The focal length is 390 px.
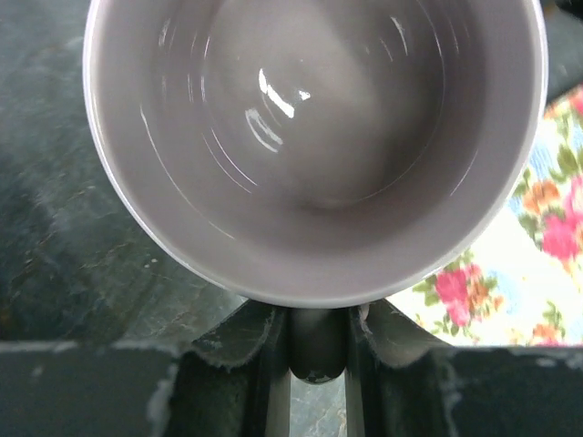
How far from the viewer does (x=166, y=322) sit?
0.310m

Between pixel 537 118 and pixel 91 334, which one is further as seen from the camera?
pixel 91 334

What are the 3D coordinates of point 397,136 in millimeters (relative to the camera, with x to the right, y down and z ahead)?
(32, -25, 117)

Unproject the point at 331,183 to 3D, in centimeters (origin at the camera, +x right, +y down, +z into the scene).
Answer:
(1.3, -1.1, 12.3)

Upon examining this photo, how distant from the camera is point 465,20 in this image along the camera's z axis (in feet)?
0.300

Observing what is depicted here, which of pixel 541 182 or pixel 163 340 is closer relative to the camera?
pixel 541 182

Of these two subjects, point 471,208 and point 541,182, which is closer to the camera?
point 471,208

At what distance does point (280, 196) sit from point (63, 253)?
0.262 m

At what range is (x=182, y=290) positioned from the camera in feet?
1.000

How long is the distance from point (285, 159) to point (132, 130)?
0.152 ft

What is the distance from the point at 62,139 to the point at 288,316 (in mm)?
286

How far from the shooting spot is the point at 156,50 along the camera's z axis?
0.099m

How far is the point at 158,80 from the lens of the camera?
0.334 feet

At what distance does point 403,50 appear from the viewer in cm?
11.1

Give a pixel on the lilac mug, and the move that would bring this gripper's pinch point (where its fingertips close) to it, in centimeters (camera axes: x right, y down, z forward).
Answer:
(314, 137), offset (-0.3, -4.4, -2.7)

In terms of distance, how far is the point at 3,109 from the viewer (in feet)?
1.023

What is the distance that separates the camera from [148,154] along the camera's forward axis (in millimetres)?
96

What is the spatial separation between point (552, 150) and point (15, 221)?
1.300ft
